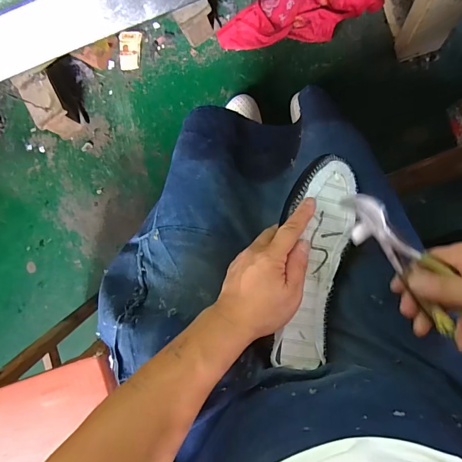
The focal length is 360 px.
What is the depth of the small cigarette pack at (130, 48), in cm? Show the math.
Opposite edges: (130, 31), (130, 71)
True size: about 11.8 cm
Size in the image = 71 - 31 = 40 px
Distance = focal length * true size / size in the image = 360 * 11.8 / 40 = 106.2 cm
